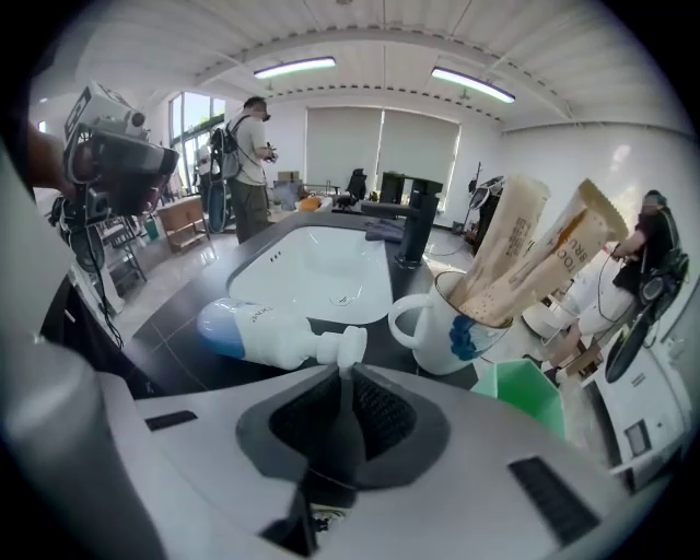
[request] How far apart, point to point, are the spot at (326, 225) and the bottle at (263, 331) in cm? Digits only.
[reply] 51.2
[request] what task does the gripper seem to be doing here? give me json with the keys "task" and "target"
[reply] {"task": "grasping or handling an item beside the sink", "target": "white and blue bottle"}
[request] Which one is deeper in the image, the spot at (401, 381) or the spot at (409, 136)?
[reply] spot at (409, 136)
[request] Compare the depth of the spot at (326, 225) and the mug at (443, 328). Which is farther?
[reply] spot at (326, 225)
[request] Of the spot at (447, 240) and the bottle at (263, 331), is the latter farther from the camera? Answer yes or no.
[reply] no
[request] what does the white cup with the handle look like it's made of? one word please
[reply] ceramic
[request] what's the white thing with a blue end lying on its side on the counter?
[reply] it's a bottle that has been laid down on the dark countertop.
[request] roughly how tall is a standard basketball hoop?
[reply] a standard basketball hoop is about 3.05 meters (10 feet) off the ground.
